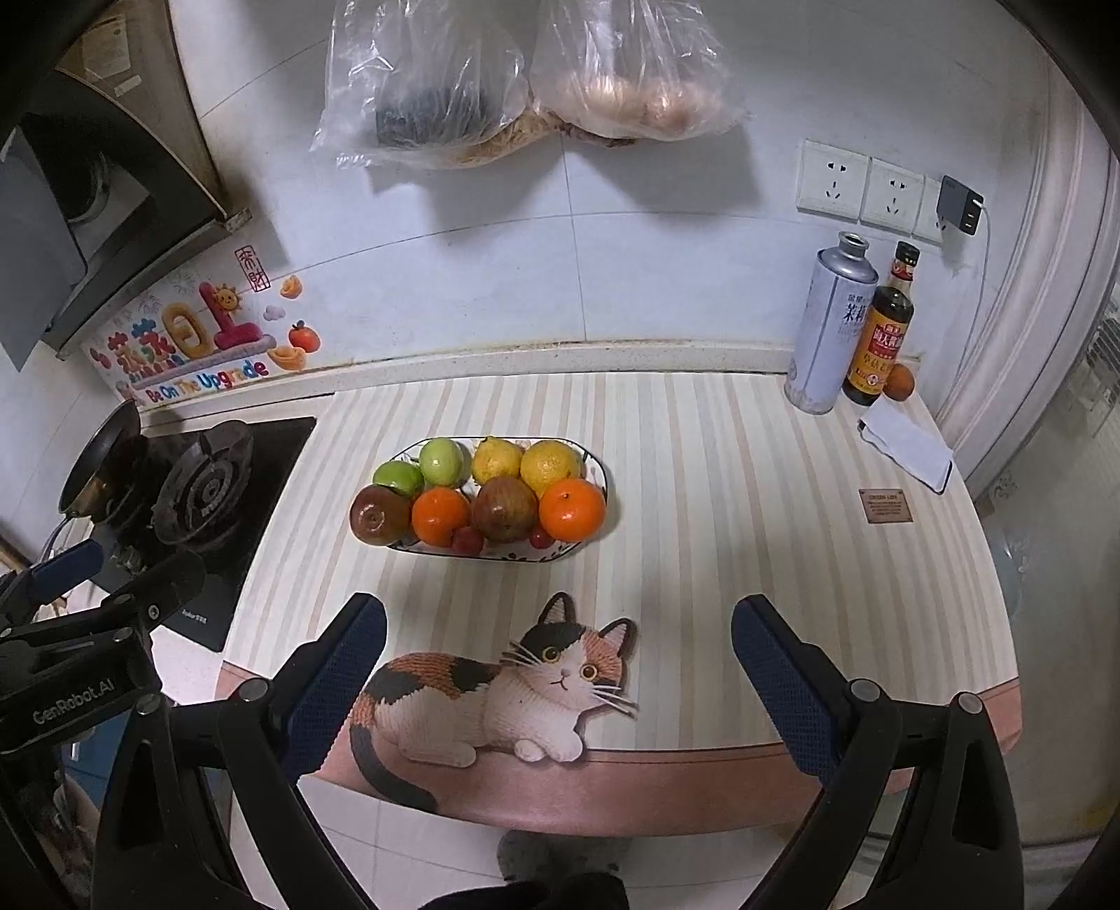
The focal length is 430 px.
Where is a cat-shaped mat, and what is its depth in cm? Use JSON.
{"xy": [491, 694], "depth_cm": 36.3}
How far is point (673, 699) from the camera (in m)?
0.339
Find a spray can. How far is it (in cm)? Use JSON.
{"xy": [830, 330], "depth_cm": 41.3}
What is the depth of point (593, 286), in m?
0.509
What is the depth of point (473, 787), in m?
0.308
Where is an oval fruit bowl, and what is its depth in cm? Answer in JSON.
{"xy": [599, 467], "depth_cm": 46.8}
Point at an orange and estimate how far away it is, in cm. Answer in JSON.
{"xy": [571, 509], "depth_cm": 39.2}
